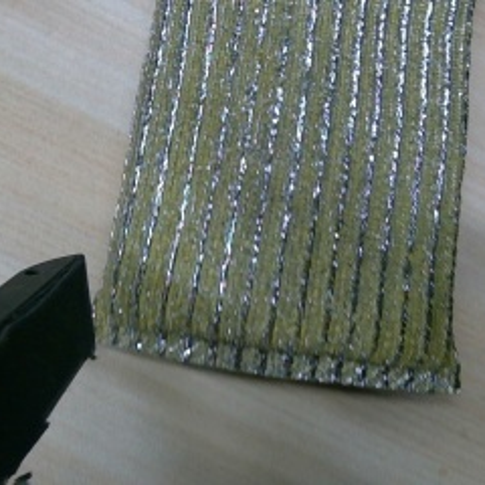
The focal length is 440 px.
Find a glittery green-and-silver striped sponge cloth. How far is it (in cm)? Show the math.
Pixel: (279, 275)
Edges: (124, 184), (459, 196)
Size in the image = √((459 − 124)² + (196 − 184)²) = 335 px
Real size ≈ 9.5 cm
Distance = focal length × real size ÷ size in the image = 440 × 9.5 ÷ 335 = 12.5 cm
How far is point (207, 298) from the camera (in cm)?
11.7
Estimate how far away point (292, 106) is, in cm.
12.8
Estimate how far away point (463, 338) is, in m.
0.12
